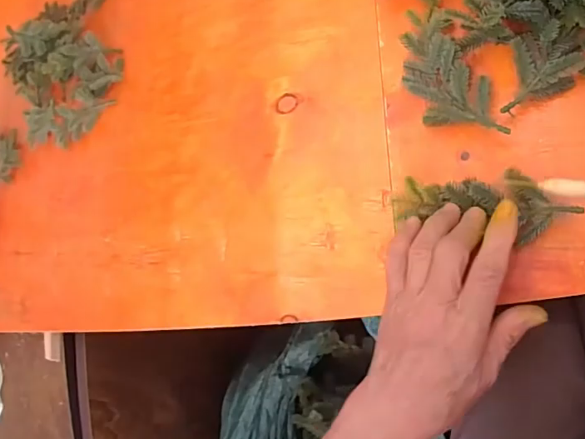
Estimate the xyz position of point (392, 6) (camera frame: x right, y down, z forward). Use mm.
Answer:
(72, -167, 373)

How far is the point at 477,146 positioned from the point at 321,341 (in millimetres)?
395

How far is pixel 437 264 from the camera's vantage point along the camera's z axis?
286 millimetres

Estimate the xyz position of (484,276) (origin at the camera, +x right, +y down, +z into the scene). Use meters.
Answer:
(0.107, 0.032, 0.273)

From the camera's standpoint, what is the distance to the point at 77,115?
49.5cm

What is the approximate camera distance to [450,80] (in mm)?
328

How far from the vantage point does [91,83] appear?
1.616 ft

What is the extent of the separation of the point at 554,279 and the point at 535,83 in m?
0.131

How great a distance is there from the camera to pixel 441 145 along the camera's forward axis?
0.341m

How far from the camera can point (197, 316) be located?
0.407 meters

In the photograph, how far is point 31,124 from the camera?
51.2 centimetres

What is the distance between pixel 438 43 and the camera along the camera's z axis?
1.077ft

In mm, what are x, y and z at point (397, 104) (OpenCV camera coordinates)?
(74, -83, 360)

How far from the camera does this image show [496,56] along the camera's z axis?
0.335 m

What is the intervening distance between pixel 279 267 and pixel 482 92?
19.2cm
